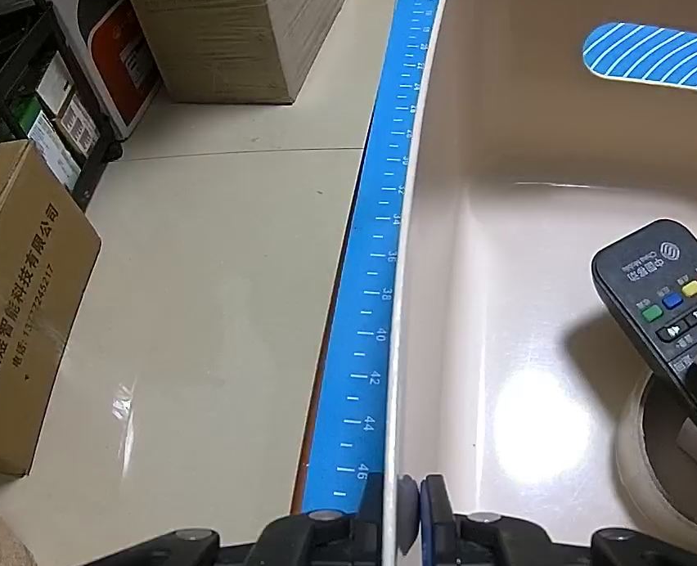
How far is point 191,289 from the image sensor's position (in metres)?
0.837

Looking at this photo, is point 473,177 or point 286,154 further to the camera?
point 286,154

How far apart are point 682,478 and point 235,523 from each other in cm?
57.2

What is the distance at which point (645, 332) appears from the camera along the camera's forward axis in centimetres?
19.2

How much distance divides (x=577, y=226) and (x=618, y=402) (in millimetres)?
88

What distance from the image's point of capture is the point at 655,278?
0.202 m

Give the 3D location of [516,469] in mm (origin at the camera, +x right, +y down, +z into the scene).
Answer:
(63, 69, 215)

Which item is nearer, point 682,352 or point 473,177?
point 682,352

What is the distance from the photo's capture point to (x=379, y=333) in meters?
0.249

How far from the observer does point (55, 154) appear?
869 millimetres

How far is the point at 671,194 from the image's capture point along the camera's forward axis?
0.892ft

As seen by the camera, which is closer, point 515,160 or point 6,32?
point 515,160

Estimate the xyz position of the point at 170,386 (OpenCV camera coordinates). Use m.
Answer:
(-0.232, 0.130, 0.761)

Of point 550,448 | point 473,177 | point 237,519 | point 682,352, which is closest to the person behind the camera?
point 682,352

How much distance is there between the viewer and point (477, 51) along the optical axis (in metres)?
0.228

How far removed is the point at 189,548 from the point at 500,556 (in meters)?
0.051

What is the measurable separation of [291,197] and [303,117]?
17.7 cm

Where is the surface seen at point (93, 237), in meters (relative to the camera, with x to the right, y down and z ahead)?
(-0.392, -0.076, 0.881)

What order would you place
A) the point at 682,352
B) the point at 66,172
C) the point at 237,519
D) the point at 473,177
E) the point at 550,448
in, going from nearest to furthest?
the point at 682,352
the point at 550,448
the point at 473,177
the point at 237,519
the point at 66,172

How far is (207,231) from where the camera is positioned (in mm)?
891

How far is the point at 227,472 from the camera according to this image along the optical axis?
69.1cm

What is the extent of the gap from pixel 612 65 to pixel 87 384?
2.413ft

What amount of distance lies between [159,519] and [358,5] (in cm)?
100.7
